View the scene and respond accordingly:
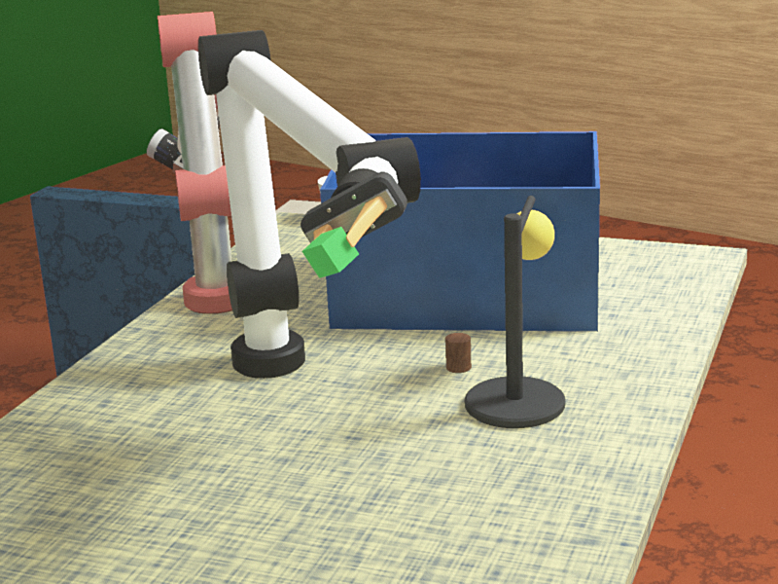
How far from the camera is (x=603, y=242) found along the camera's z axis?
7.667 ft

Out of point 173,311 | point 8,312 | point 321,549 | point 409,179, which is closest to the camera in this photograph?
point 321,549

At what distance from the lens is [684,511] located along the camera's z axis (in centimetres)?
321.1

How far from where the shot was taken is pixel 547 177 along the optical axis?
2215 mm

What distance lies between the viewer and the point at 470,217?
6.385 ft

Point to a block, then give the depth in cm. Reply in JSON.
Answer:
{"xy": [330, 252], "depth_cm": 140.3}

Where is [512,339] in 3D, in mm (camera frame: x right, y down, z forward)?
(158, 60, 1729)

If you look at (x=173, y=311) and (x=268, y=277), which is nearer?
(x=268, y=277)

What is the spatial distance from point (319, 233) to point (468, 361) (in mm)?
448

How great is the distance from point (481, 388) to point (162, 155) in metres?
0.919

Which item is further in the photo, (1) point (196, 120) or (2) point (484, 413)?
(1) point (196, 120)

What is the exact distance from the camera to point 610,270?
2.216 m

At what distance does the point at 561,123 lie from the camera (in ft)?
17.064

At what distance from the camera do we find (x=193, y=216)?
2.073 m

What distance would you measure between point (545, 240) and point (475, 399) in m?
0.230

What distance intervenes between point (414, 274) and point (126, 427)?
1.589 feet

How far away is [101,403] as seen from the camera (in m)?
1.839

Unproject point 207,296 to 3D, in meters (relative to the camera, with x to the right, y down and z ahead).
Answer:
(-0.281, 0.007, 2.102)
